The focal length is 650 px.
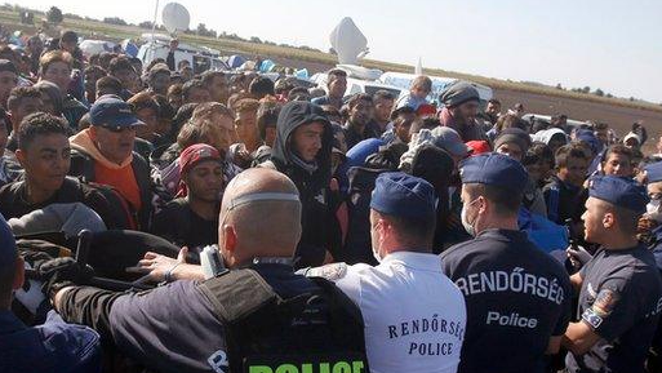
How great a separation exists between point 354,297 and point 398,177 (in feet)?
2.13

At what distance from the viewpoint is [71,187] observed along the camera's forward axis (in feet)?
12.3

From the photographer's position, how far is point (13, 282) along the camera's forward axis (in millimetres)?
1865

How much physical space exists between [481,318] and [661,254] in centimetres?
168

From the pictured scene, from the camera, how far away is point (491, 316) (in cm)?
321

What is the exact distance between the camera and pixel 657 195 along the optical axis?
4.57 m

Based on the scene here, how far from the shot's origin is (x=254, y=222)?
2.24m

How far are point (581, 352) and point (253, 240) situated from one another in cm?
229

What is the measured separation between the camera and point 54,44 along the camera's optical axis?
47.9 ft

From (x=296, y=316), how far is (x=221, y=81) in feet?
25.9

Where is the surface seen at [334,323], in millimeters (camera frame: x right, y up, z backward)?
(11, -446, -2094)

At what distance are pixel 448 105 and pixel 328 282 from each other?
6.90m

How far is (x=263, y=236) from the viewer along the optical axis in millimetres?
2239

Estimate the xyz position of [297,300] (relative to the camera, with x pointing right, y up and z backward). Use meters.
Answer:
(-0.11, -0.36, -2.03)

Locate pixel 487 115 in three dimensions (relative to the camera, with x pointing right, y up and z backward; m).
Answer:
(3.23, 1.44, -14.03)

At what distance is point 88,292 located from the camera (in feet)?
7.43

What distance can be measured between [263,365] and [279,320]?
5.8 inches

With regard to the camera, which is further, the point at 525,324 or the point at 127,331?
the point at 525,324

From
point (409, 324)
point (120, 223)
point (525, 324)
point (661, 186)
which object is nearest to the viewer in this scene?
point (409, 324)

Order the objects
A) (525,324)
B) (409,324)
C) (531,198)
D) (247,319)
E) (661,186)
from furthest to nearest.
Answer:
1. (531,198)
2. (661,186)
3. (525,324)
4. (409,324)
5. (247,319)

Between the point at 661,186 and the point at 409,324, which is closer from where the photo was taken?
the point at 409,324

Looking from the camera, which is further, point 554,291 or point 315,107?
point 315,107

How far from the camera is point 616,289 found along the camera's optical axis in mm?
3530
